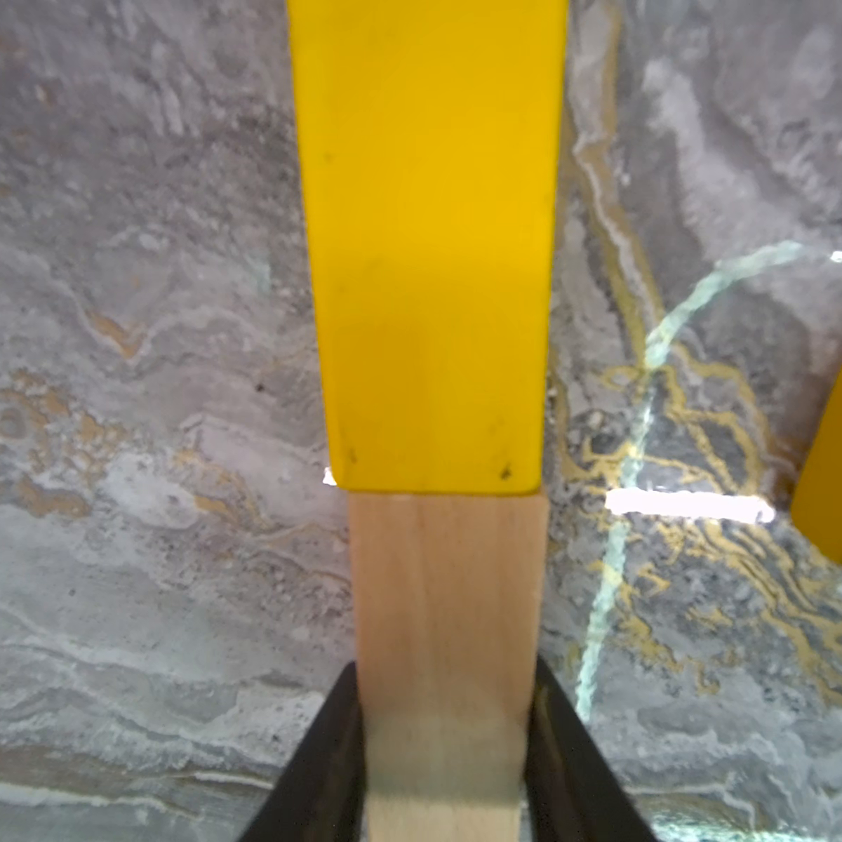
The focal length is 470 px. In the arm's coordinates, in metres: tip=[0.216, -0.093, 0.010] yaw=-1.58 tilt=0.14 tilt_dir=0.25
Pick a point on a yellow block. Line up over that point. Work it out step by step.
Yellow block: at (425, 83)
Where the gripper would land: (446, 681)
Offset right in the image ≈ -0.001 m
Offset up in the image ≈ 0.094 m
Image right, in the arm's axes = (cos(yaw), sin(yaw)) = (cos(-1.58), sin(-1.58)) = (-0.009, -1.000)
Image up, in the arm's axes = (-sin(yaw), cos(yaw)) = (1.000, -0.009)
Move = offset right × image right + offset up × image up = -0.001 × (-0.009, -1.000) + 0.094 × (1.000, -0.009) = (0.094, 0.000) m
Goal = tip + move = (0.216, -0.093) + (0.094, 0.000) = (0.310, -0.093) m
Length of the move = √(0.094² + 0.000²) = 0.094 m
Already lined up (within 0.02 m)? 0.094 ≥ 0.02, so no
